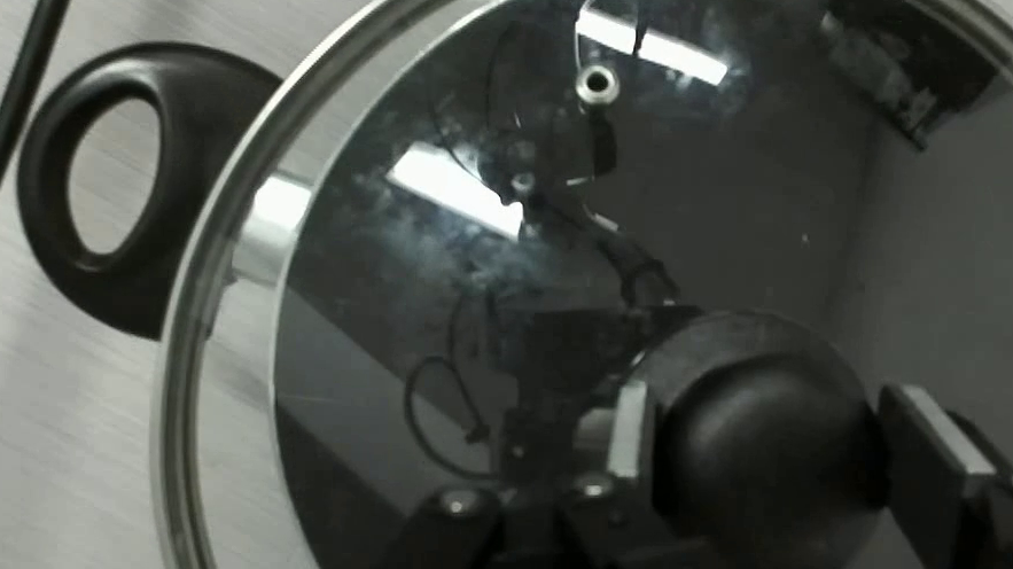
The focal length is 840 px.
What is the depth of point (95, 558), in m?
0.354
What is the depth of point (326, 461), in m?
0.207
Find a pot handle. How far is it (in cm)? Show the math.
Location: (202, 87)
Edges: (64, 294), (184, 44)
Span in the image = sqrt((184 - 64)^2 + (294 - 44)^2) = 277 px
Actual span ≈ 7.4 cm
Distance = focal length * actual span / span in the image = 840 * 7.4 / 277 = 22.4 cm
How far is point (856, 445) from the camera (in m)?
0.160
